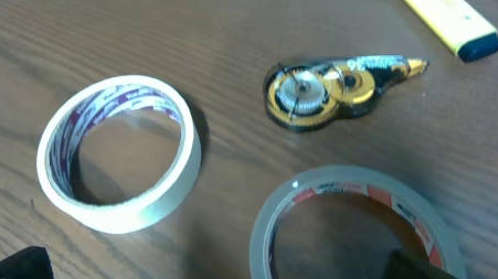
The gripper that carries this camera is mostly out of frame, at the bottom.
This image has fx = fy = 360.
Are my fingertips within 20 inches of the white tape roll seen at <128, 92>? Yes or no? Yes
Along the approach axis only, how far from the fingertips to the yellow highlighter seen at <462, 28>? Roughly 6.1 inches.
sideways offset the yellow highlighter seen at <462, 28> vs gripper From here, 6.0 inches right.
